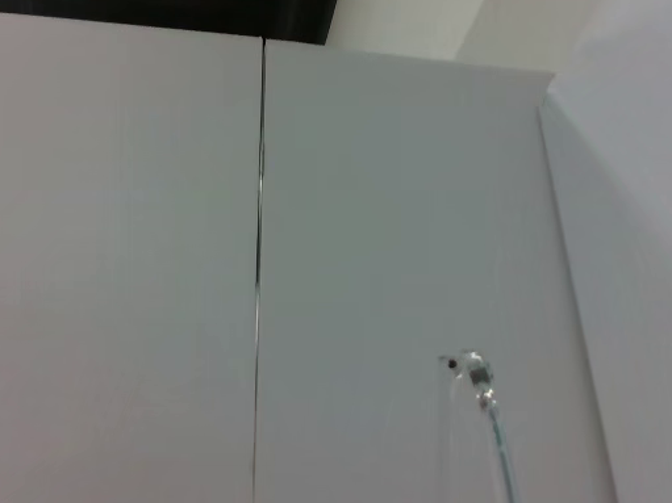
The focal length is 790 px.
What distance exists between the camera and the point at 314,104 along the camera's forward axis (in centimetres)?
98.5

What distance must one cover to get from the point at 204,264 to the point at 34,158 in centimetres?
22.3

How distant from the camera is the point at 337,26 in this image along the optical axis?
3385 mm

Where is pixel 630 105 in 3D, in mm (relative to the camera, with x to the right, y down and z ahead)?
(314, -156, 860)

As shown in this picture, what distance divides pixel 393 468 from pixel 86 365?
0.32 metres

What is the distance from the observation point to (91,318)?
2.592 ft

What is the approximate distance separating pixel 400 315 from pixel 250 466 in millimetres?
230

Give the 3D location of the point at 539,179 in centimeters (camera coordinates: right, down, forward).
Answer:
(25.5, -9.0, 100.2)

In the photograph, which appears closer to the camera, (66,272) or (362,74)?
(66,272)

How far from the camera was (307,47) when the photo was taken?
1030 millimetres

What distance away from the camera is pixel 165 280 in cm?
82.6

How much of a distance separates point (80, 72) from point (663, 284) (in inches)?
26.93

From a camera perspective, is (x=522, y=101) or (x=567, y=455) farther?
(x=522, y=101)

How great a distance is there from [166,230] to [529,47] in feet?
3.17

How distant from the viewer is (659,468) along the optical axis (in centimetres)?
77.2

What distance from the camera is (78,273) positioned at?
2.660 ft

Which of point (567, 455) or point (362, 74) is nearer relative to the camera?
point (567, 455)

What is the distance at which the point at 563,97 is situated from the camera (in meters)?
1.00

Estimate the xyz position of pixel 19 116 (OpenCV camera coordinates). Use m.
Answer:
(-0.355, -0.152, 0.897)

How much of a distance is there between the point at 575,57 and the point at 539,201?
0.18 metres

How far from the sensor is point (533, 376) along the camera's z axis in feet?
2.86
